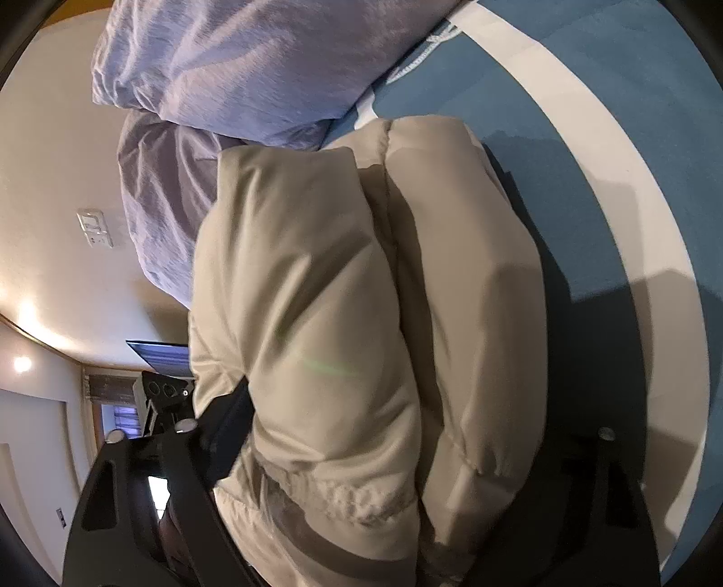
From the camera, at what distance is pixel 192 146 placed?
0.980 feet

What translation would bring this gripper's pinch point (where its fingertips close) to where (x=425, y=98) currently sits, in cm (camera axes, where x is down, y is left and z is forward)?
(-16.8, -4.3, 2.2)

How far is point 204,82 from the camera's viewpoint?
178 mm

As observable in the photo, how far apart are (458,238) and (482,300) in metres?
0.017

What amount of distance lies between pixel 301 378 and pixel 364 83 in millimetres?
249

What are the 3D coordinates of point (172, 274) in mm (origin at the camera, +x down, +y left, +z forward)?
(-42, 411, 508)

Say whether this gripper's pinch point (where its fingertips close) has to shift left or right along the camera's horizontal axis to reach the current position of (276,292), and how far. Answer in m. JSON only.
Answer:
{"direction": "left", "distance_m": 0.023}

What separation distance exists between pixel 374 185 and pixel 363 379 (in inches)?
2.41

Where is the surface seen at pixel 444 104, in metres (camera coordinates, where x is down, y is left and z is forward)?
(-0.116, -0.052, 0.137)

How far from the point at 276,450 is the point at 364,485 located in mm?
31

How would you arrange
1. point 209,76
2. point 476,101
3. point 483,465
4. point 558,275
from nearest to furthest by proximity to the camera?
point 483,465 < point 558,275 < point 476,101 < point 209,76

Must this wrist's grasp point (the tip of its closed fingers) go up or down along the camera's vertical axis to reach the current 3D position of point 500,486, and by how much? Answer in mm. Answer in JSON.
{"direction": "down", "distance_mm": 18}

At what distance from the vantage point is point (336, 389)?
2.61 inches

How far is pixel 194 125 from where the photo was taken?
0.766 feet

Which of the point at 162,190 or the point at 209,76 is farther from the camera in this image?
the point at 162,190

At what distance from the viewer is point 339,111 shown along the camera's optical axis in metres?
0.240

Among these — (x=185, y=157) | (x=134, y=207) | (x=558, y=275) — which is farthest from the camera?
(x=134, y=207)

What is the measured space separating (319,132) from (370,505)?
0.343 m

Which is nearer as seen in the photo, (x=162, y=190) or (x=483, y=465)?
(x=483, y=465)

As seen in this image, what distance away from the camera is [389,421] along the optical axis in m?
0.068

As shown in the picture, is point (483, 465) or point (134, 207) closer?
point (483, 465)

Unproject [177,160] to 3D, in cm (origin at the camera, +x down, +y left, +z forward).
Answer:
(-20.2, 27.8, 31.9)

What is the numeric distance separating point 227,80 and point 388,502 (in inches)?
11.92

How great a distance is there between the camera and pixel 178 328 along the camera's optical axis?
1103 millimetres

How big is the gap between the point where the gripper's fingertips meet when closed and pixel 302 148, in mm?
288

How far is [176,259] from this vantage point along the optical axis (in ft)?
1.501

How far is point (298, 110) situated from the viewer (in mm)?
224
